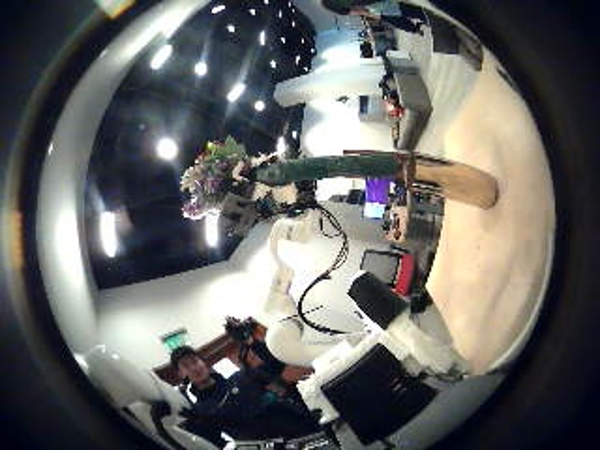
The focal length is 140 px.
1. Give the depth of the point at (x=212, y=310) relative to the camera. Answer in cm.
160 cm.
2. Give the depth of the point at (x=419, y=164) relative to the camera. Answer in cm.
25 cm.
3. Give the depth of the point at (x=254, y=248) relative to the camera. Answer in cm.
321 cm.
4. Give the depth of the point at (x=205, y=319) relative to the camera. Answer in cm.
139 cm.
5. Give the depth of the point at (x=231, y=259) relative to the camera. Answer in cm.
317 cm.
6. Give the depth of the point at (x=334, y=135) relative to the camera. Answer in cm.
390 cm.
